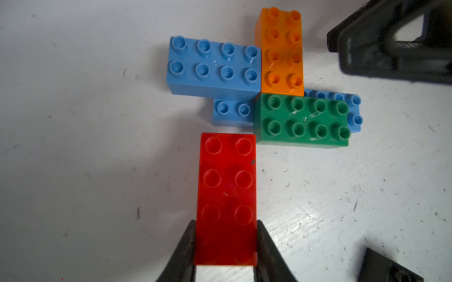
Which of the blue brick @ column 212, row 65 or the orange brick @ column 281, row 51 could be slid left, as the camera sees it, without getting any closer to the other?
the blue brick
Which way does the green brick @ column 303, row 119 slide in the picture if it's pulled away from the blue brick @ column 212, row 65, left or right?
right
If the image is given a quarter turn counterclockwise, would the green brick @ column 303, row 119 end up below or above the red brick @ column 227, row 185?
above
